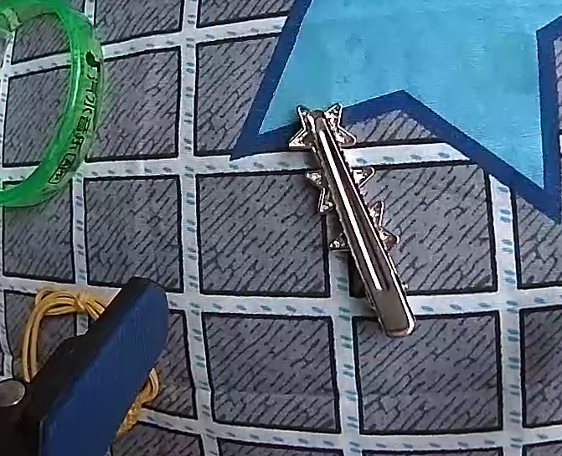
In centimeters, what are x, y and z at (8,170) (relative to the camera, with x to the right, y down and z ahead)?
(-10.2, -1.6, 17.2)

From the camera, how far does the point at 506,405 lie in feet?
0.394

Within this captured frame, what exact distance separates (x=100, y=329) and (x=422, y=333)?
7.7 cm

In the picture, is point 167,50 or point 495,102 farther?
point 167,50

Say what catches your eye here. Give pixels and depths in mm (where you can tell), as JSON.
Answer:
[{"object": "silver star hair clip", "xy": [355, 218], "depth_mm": 126}, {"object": "yellow hair tie", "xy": [61, 317]}]

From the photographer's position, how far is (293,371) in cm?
13.8

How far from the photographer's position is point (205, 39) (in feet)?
0.477

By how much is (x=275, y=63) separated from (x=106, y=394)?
0.097 m

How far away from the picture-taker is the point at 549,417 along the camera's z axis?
0.381 feet

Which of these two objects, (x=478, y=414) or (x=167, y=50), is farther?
(x=167, y=50)

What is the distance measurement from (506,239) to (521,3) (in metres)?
0.064

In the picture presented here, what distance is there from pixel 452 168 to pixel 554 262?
3.6 centimetres

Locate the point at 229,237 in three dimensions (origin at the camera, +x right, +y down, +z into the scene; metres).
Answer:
(-0.014, 0.003, 0.143)

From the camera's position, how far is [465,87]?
0.123 meters

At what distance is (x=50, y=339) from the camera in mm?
164

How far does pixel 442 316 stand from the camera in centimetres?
12.5

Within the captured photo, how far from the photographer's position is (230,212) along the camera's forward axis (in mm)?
143

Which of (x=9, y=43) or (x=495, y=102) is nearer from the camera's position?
(x=495, y=102)
